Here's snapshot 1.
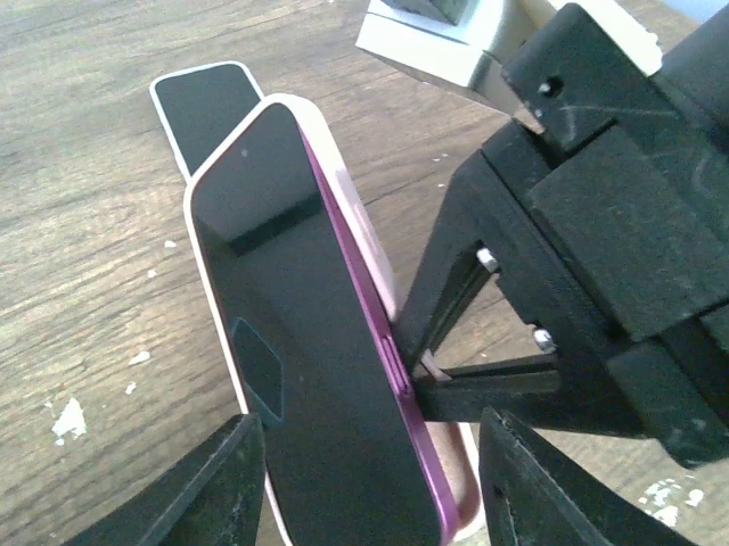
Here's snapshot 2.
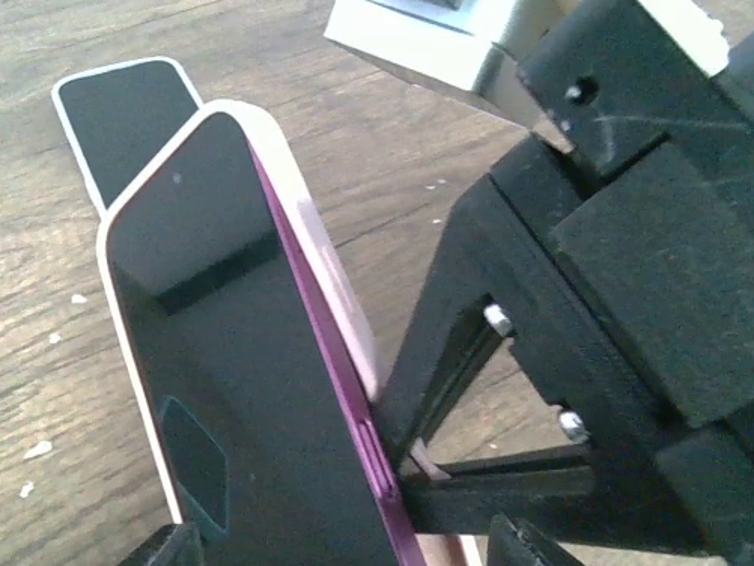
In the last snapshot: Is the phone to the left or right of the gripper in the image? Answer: left
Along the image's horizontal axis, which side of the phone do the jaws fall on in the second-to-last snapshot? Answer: right
